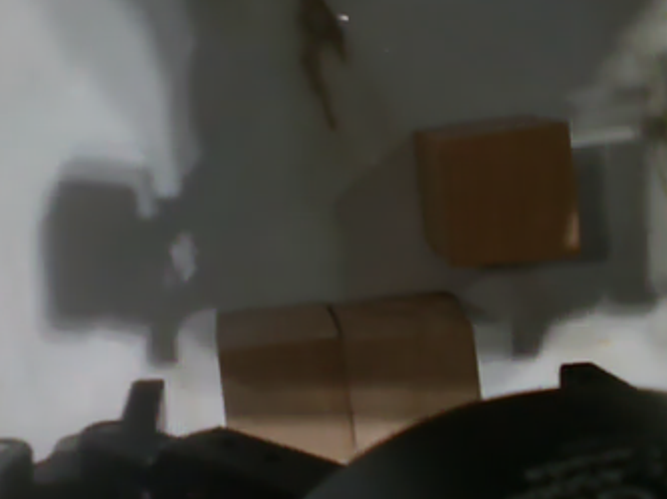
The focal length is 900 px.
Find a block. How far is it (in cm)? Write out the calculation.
Position in the image: (497, 173)
Edge pixels: (491, 120), (505, 264)
Size in the image = √((505 - 491)² + (264 - 120)²) = 145 px
Actual size ≈ 3.3 cm
Distance = focal length · actual size / size in the image = 900 · 3.3 / 145 = 20.5 cm
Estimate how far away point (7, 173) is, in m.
0.237
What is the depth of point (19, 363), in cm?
24.3
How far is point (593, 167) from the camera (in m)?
0.231
